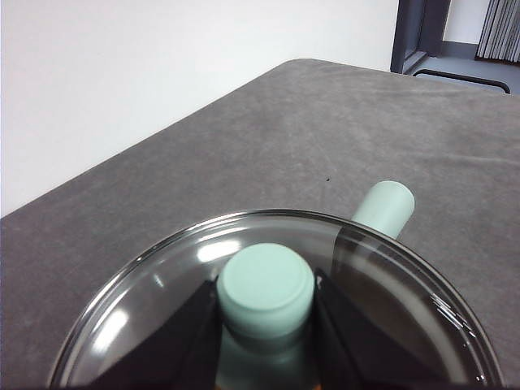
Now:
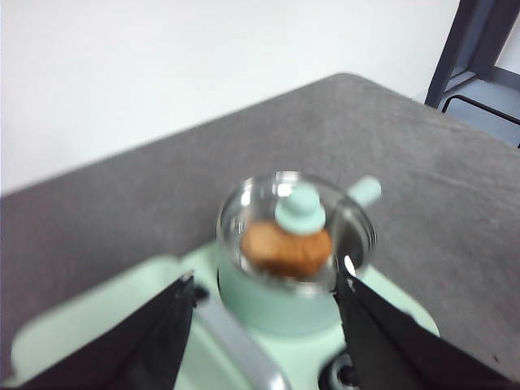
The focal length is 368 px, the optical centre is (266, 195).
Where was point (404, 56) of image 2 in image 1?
[358, 32]
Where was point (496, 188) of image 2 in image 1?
out of view
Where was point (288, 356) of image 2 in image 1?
out of view
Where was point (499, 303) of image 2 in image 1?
out of view
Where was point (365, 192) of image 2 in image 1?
[389, 210]
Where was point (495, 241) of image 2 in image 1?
out of view
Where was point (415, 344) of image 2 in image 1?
on the gripper
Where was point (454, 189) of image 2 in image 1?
[488, 170]
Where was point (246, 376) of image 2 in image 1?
out of view
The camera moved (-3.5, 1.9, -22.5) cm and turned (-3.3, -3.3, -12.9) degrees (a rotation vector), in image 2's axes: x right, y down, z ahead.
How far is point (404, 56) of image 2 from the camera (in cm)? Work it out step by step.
Same point in image 1: (358, 32)
Lens distortion: small
Corrected for the turn = (358, 32) rotated by (3.3, 3.3, 12.9) degrees = (422, 31)
Shift in y = 31 - 56 = -25 px
Pixels from centre = 31 - 195 = -164 px
Depth = (focal length · move down - pixels from centre · move ahead) / shift = (368 · 1.9 - (-164) · (-22.5)) / (-25) = (699.2 - 3690) / (-25) = -2990.8 / (-25) = 119.6 cm
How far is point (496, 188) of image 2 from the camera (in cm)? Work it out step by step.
Same point in image 1: out of view, so can't triangulate
Depth by eye ≈ 67.8 cm
